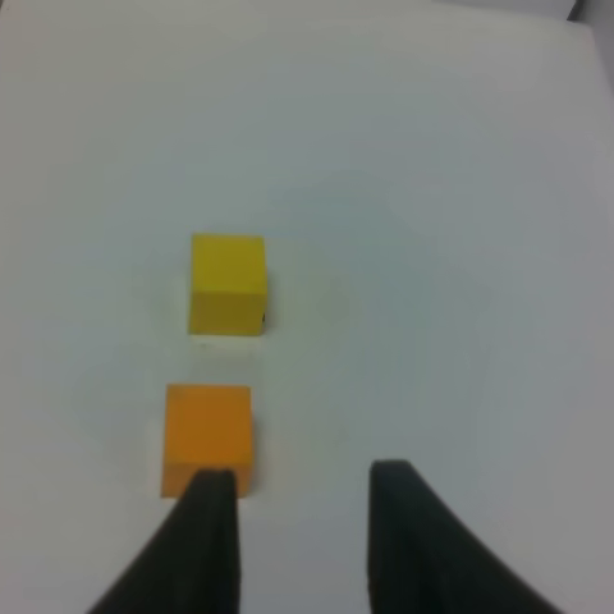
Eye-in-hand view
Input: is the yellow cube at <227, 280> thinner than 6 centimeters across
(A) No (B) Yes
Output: B
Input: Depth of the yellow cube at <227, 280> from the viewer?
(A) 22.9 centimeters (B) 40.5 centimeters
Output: B
